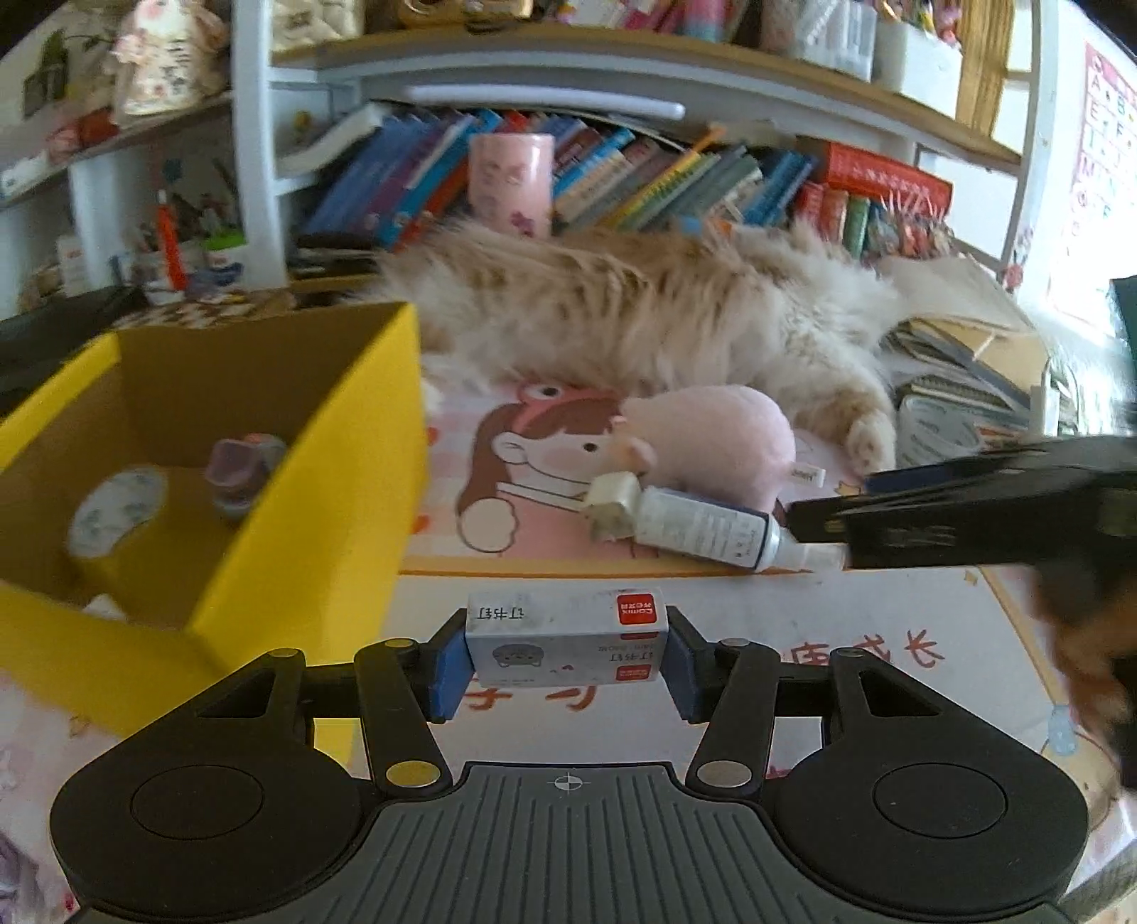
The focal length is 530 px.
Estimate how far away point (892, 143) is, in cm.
61.7
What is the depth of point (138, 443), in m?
0.29
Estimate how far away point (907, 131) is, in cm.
48.2
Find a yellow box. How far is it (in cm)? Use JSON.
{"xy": [266, 386], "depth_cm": 27.8}
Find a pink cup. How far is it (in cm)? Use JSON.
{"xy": [511, 168], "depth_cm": 45.7}
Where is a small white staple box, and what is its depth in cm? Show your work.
Location: (551, 637)
Endpoints: (466, 641), (666, 632)
Size in pixels = √((666 − 466)² + (641 − 632)²) = 200 px
Physical size ≈ 4.5 cm
Depth = focal length × physical size ÷ size in pixels = 530 × 4.5 ÷ 200 = 11.9 cm
